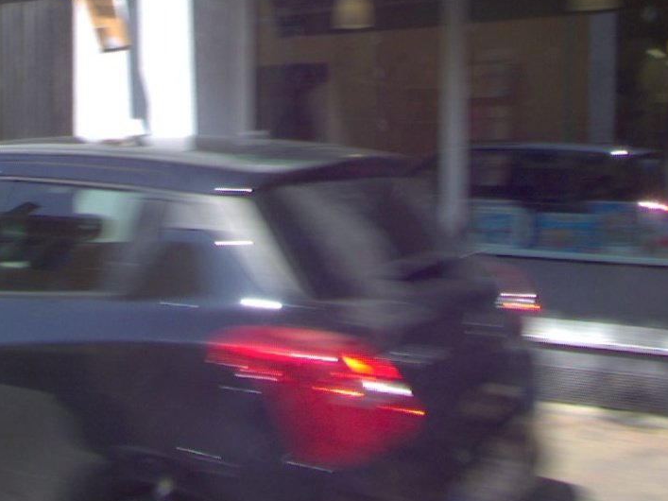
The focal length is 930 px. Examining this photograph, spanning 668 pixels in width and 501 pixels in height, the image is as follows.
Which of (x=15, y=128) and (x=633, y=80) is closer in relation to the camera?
(x=15, y=128)

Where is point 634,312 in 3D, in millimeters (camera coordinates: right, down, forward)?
(1630, 314, 5156)

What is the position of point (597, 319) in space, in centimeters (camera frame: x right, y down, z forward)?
(145, 36, 523)

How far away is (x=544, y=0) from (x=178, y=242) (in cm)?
798

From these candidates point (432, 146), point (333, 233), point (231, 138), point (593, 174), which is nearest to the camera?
point (333, 233)

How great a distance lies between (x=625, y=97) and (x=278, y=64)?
4072mm

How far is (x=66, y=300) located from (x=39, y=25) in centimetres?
535

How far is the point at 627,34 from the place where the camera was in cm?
1110

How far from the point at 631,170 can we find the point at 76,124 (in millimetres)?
5242

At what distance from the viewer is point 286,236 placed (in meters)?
2.53

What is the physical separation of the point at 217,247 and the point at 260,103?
4.04 m

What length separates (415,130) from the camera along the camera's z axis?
10076 mm

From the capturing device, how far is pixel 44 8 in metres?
7.60

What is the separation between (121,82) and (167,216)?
439cm

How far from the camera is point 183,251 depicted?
2558 mm

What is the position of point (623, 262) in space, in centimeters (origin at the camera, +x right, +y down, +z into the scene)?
(164, 6, 538)

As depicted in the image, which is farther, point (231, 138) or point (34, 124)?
point (34, 124)

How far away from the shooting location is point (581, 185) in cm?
954

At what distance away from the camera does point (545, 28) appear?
962cm

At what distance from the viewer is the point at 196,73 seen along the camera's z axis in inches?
251

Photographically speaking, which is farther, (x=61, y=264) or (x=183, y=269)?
(x=61, y=264)

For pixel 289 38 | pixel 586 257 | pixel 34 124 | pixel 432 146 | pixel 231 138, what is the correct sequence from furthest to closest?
pixel 432 146
pixel 34 124
pixel 289 38
pixel 231 138
pixel 586 257

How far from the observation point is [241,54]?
20.2 feet
